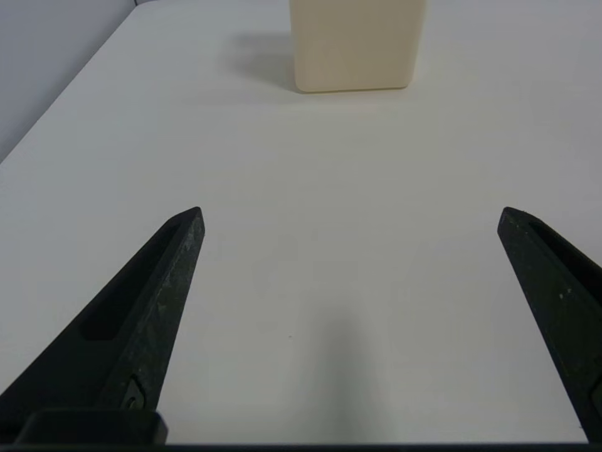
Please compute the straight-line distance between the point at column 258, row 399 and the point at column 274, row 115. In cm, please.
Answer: 24 cm
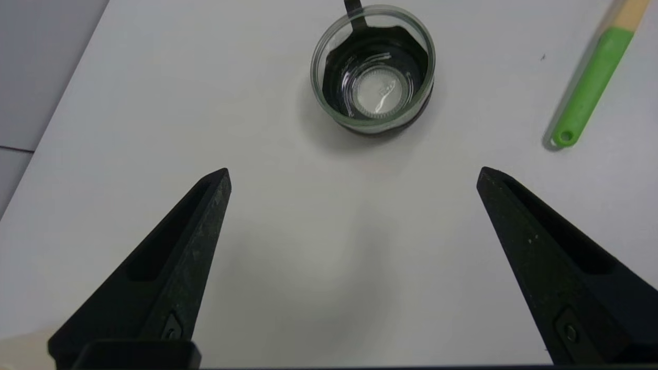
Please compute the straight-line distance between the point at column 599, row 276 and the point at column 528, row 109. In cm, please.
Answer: 18 cm
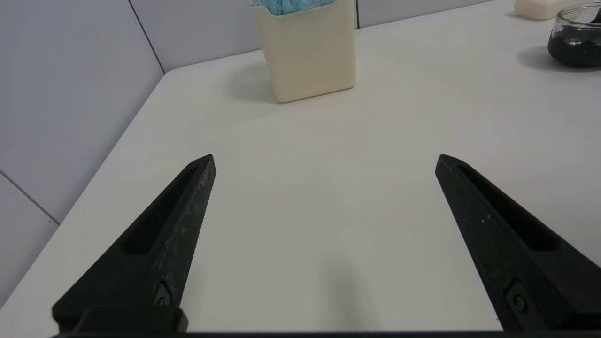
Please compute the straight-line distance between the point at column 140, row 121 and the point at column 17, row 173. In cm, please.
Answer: 20 cm
